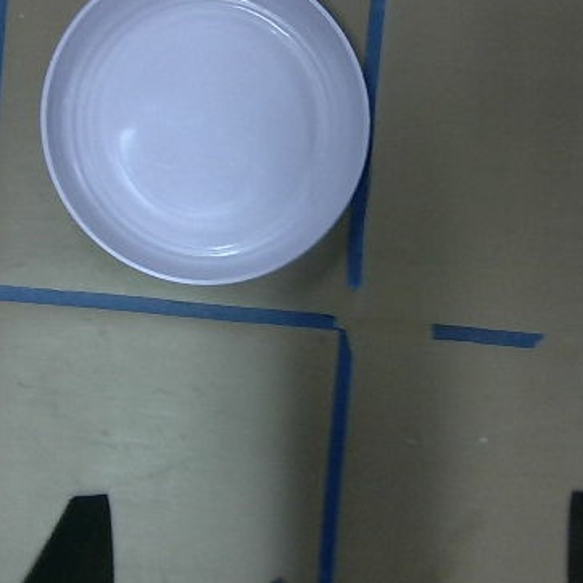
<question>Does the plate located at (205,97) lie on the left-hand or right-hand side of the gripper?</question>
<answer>left</answer>
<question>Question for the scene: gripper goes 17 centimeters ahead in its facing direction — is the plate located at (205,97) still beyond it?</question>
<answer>Yes.</answer>
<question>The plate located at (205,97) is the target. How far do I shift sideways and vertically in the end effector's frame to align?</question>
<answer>Left: 6.5 centimeters, then up: 11.0 centimeters.</answer>
